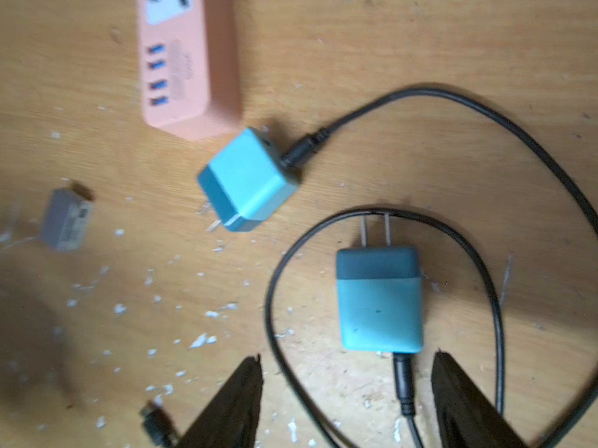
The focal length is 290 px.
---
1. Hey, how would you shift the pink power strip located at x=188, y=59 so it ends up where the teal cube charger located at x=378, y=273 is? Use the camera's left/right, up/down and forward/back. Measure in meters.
right: 0.107, down: 0.109, back: 0.035
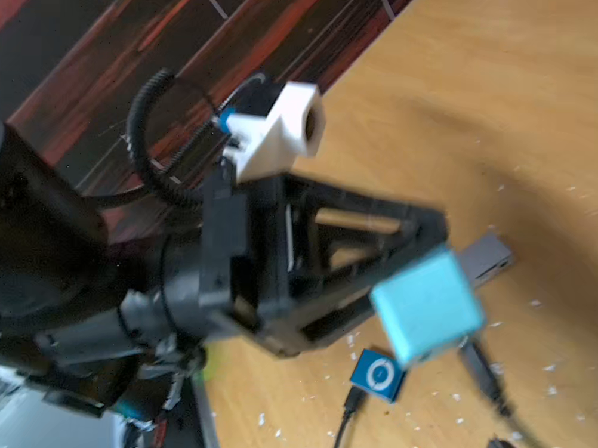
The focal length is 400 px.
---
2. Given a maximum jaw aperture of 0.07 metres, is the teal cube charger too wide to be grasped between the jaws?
no
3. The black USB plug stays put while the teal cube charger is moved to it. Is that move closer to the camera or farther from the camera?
farther
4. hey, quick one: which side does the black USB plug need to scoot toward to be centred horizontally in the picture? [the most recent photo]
left
